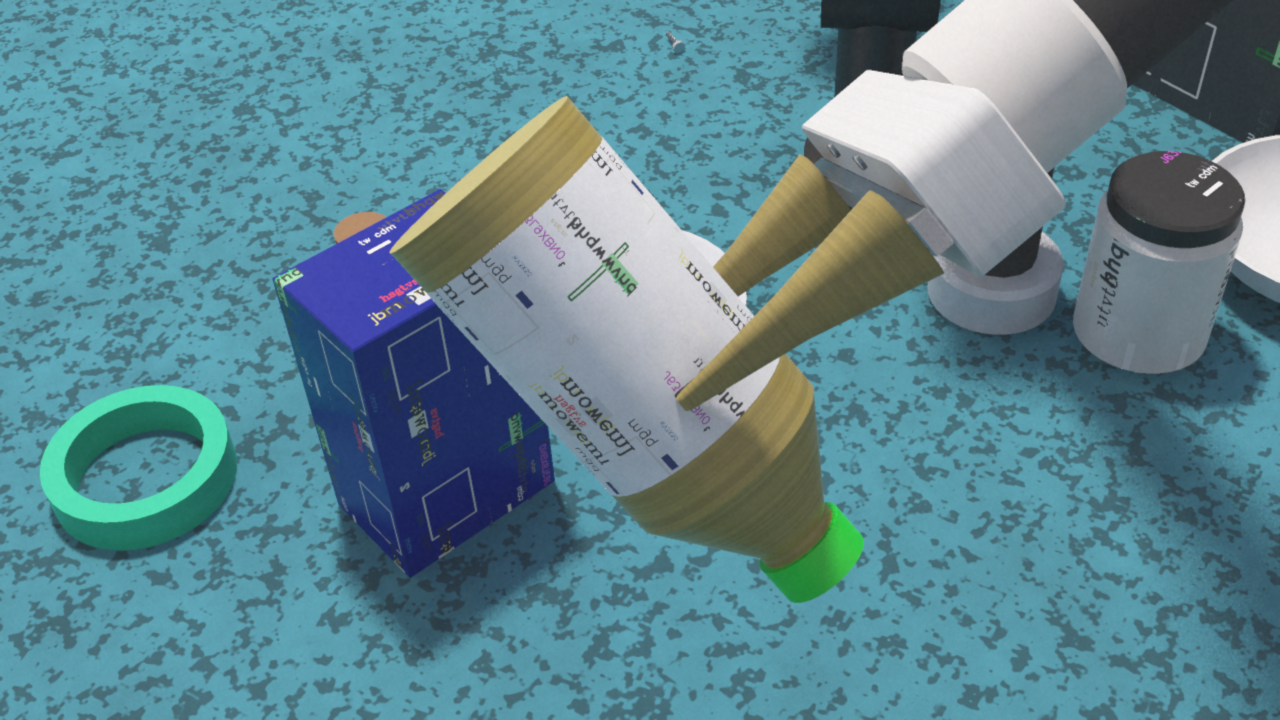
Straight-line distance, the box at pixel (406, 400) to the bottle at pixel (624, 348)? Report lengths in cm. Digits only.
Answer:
31.6
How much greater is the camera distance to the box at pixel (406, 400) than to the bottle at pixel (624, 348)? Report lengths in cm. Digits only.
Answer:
29.6
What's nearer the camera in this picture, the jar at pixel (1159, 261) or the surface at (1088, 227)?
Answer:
jar at pixel (1159, 261)
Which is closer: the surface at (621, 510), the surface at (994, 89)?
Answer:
surface at (994, 89)
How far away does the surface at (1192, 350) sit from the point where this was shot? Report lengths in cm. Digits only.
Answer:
83.1
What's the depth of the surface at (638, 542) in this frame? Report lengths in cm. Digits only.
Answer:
77.2
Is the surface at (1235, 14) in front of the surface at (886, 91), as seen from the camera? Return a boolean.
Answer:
False
